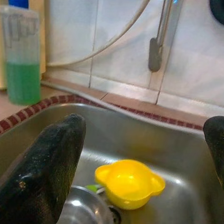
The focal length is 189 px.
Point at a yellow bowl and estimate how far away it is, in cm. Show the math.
Location: (129, 182)
Endpoints: (116, 161), (145, 204)
Size in pixels = √((145 − 116)² + (204 − 161)²) = 52 px
Actual size ≈ 10.7 cm
Distance from the camera = focal length × actual size / size in pixels = 189 × 10.7 / 52 = 38.9 cm
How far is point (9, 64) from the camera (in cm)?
33.2
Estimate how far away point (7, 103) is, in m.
0.364
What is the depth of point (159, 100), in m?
0.490
